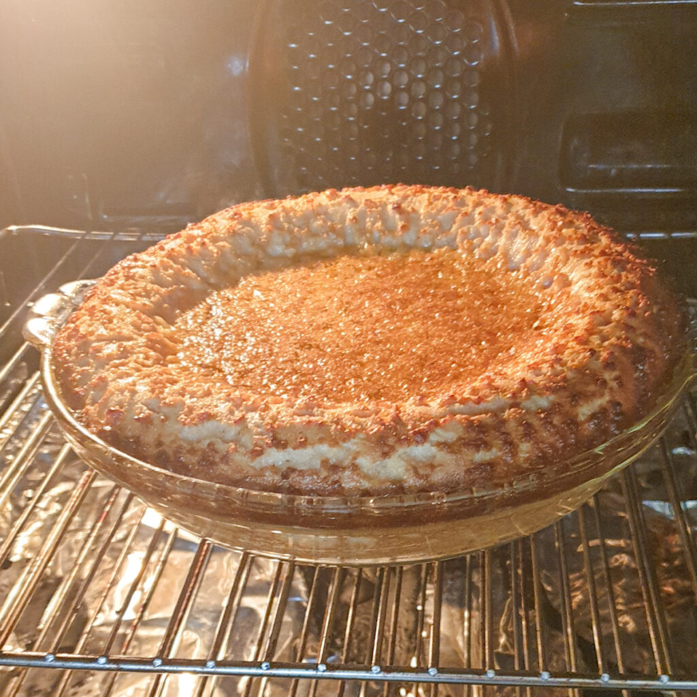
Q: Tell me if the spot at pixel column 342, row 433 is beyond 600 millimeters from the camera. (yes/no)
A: No
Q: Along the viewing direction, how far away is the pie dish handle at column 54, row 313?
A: It's 478 millimeters away.
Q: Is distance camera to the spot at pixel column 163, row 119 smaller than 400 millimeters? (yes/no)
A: No
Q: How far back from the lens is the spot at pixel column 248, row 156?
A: Roughly 568 millimeters from the viewpoint.
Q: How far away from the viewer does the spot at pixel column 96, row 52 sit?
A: It's about 548 millimeters away.
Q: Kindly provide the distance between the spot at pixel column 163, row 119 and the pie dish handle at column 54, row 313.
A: approx 134 millimeters
